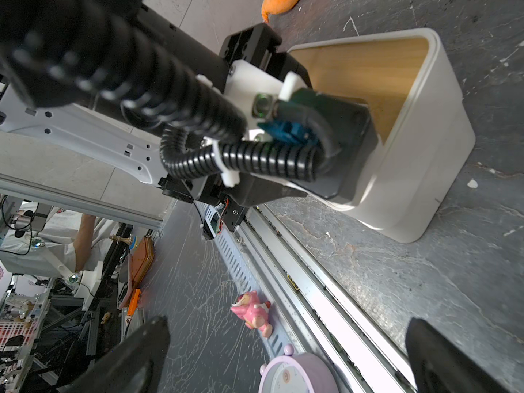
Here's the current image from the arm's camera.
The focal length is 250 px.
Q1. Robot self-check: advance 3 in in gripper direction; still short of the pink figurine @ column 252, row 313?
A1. yes

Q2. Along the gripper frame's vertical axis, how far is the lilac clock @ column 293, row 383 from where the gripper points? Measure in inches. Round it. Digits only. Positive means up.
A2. -7

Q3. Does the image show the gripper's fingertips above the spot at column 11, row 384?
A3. yes

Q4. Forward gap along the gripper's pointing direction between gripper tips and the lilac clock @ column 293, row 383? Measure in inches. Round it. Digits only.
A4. 3

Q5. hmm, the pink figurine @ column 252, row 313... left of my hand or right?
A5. left

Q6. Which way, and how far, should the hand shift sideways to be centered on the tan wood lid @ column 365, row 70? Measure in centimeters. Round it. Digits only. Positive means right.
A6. 5

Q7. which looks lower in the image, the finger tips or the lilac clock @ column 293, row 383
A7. the lilac clock @ column 293, row 383

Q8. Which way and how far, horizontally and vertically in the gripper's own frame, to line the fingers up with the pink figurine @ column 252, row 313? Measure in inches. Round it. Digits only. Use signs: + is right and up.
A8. -2, -7

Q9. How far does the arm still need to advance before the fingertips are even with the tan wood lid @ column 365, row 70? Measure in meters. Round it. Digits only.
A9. 0.14

